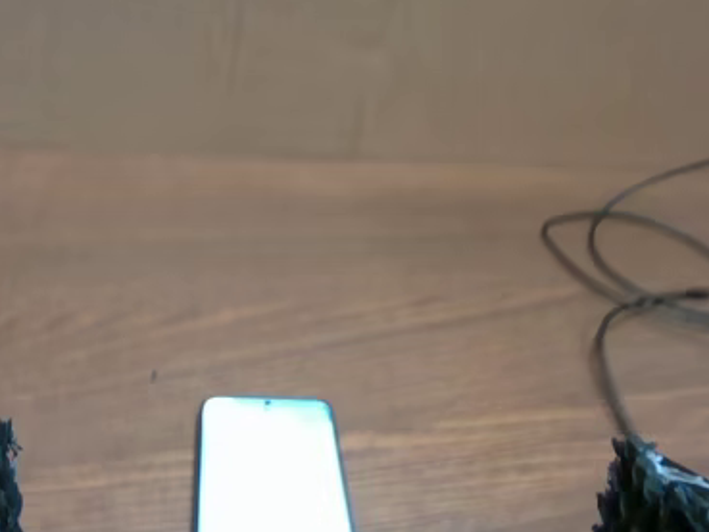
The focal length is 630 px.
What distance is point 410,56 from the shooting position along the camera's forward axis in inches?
25.97

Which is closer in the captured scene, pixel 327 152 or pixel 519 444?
pixel 519 444

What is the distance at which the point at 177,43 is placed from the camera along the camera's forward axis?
0.567 meters

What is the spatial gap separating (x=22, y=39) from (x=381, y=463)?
463mm

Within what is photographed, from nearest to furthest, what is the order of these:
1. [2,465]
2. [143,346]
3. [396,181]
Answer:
[2,465] → [143,346] → [396,181]

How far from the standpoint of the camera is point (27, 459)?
0.302 m

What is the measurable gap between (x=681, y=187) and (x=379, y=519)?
70.0 centimetres

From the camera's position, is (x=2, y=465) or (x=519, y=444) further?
(x=519, y=444)

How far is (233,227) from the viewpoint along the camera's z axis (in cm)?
52.5

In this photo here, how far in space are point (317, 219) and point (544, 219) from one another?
25.1 centimetres

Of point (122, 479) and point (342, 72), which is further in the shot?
point (342, 72)

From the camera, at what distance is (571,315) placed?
1.704 feet

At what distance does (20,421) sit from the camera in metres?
0.319

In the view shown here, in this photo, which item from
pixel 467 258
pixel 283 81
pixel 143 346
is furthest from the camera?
pixel 283 81

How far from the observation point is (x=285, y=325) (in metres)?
0.433

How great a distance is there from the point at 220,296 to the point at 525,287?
10.28 inches

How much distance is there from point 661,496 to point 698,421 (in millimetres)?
412

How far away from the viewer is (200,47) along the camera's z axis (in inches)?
22.74

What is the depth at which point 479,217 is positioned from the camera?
63.6 centimetres

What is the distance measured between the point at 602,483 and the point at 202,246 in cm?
32.3

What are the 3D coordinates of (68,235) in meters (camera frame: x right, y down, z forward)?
(-0.219, -0.024, 0.465)

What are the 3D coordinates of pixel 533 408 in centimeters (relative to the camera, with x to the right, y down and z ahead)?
(11.6, 9.3, 41.7)

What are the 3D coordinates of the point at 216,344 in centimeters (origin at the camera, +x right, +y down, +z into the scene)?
(-9.0, 5.1, 40.1)
